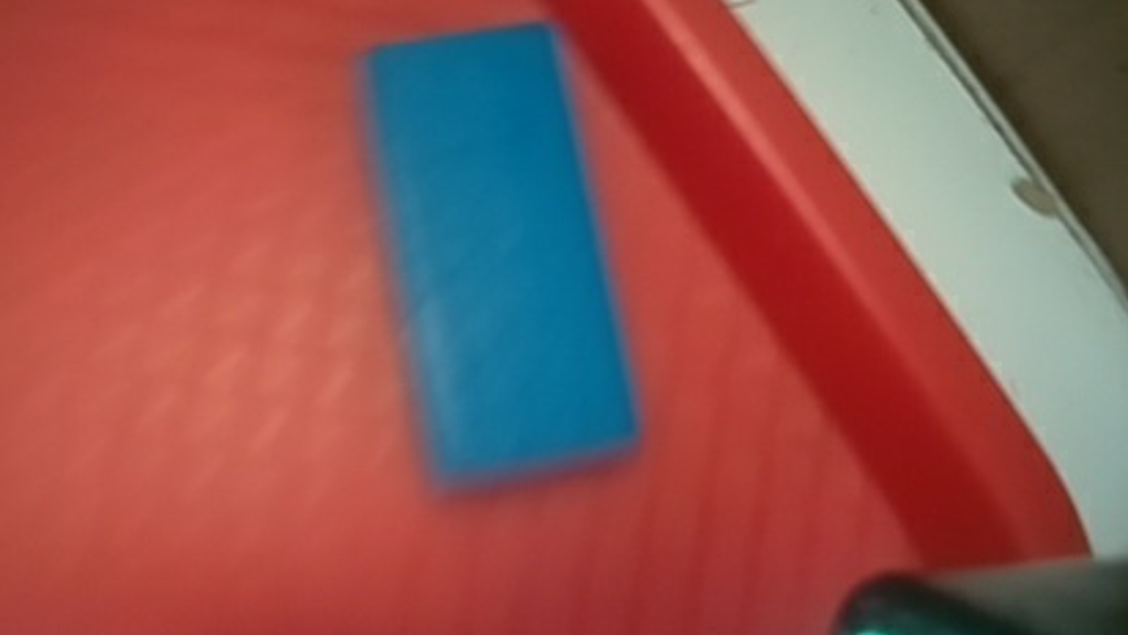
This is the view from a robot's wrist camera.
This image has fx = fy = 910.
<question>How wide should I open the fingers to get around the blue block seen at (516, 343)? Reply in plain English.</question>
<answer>Looks like 2.8 cm.</answer>
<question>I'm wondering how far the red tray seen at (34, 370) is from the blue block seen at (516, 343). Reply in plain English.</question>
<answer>I'd say 7.0 cm.</answer>
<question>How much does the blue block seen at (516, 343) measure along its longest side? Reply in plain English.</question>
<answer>It measures roughly 6.2 cm.</answer>
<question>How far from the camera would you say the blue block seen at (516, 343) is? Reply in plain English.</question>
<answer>The camera is 12.2 cm from the blue block seen at (516, 343).</answer>
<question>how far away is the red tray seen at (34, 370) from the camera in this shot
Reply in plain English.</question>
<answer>Somewhere near 12.9 cm.</answer>
